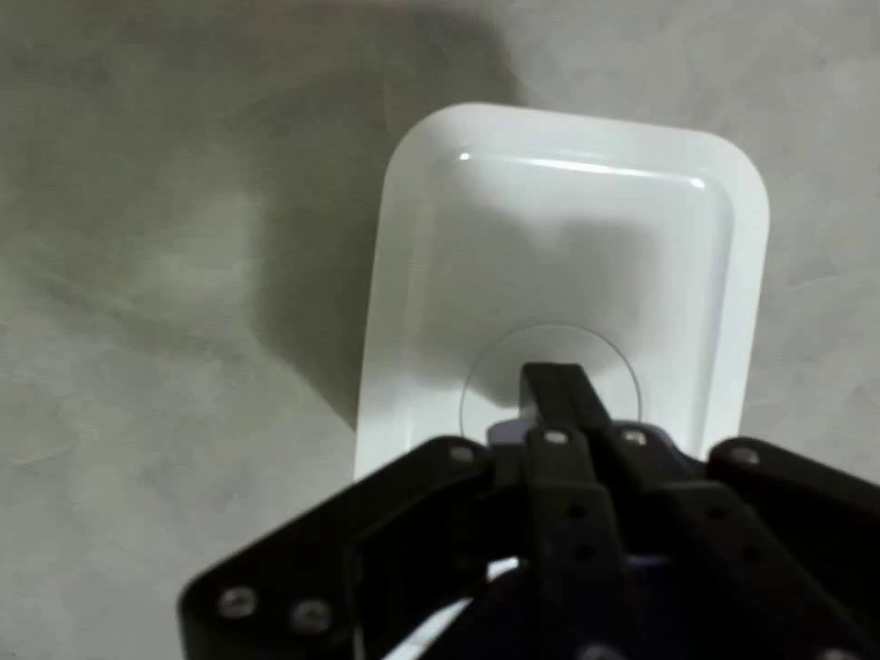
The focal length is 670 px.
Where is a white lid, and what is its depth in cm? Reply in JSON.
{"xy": [560, 258], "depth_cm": 17.7}
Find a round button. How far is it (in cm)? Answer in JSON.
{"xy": [551, 346], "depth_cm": 18.2}
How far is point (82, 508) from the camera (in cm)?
34.9
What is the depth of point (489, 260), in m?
0.177
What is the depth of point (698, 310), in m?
0.182
